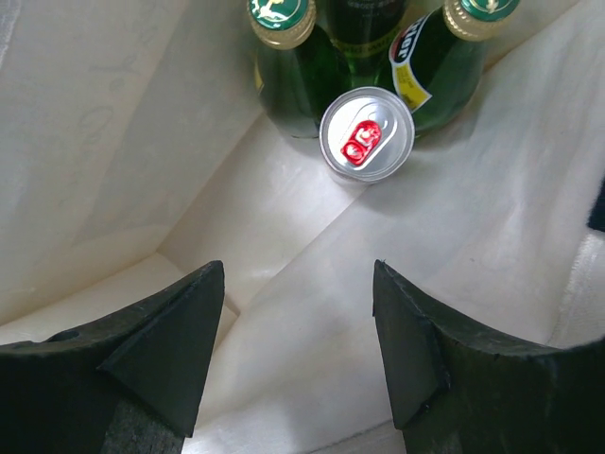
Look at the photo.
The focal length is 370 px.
### What distance separates the silver beverage can at 366,133 from the camera?
A. 8 inches
B. 5 inches
C. 13 inches
D. 20 inches
A. 8 inches

### checking depth order, the spot at 328,253 or the spot at 112,163 nearer the camera?
A. the spot at 112,163
B. the spot at 328,253
A. the spot at 112,163

### Which is nearer in depth, the spot at 537,383 or the spot at 297,271?
A. the spot at 537,383
B. the spot at 297,271
A. the spot at 537,383

### So how far away from us is the spot at 430,136 in this picture?
A. 11 inches
B. 54 inches
C. 19 inches
D. 32 inches
A. 11 inches

### Which sits in front relative to the camera, the spot at 86,75 or the spot at 233,240?
A. the spot at 233,240
B. the spot at 86,75
B. the spot at 86,75

### Now find how far the silver beverage can at 366,133 is from the spot at 537,383.
A. 4 inches
B. 13 inches
C. 7 inches
D. 24 inches
C. 7 inches

